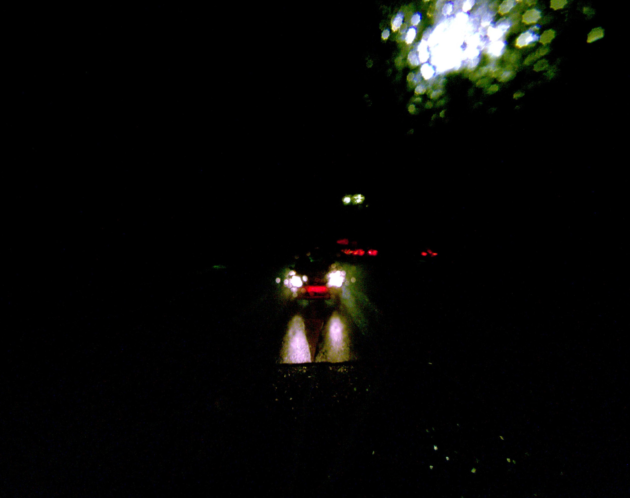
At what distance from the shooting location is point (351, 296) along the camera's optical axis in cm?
776

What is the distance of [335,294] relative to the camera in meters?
6.61

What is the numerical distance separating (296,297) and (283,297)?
1.84 m

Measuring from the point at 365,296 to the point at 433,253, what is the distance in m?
22.5

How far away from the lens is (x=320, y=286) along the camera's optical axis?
6215 millimetres

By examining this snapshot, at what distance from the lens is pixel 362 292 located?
8.30 metres

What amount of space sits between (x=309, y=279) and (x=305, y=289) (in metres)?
0.30

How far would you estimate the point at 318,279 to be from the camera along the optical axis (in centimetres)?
622

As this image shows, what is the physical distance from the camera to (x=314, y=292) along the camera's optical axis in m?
6.18

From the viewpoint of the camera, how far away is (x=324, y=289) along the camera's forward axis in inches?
250

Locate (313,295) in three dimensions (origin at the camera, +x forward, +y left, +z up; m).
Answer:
(6.29, 0.08, -1.26)

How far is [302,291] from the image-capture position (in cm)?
619

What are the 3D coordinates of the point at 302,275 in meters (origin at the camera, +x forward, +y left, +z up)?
(6.68, 0.43, -0.73)

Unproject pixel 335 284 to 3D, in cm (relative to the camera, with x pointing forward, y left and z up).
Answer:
(658, -57, -97)

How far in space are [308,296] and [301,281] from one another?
1.59 feet

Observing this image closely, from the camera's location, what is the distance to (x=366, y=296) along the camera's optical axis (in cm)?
773
